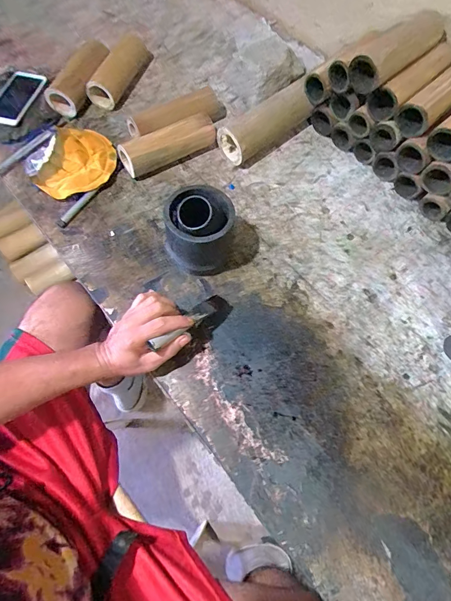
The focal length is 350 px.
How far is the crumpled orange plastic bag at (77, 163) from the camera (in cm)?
62.6
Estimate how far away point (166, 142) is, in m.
0.619
